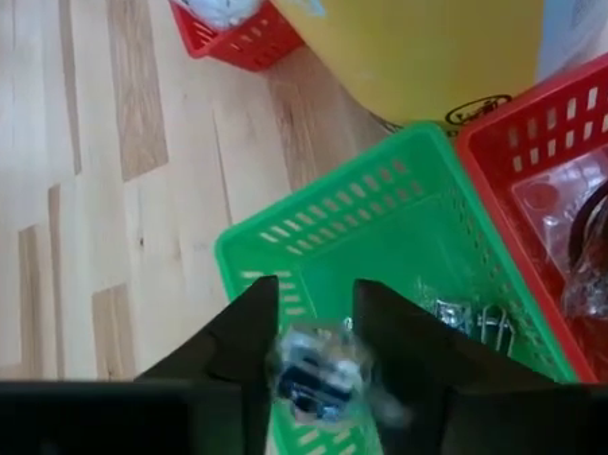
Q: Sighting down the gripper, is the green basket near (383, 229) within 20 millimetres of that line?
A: nope
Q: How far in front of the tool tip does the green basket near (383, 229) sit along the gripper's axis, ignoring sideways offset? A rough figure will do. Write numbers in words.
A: one hundred thirteen millimetres
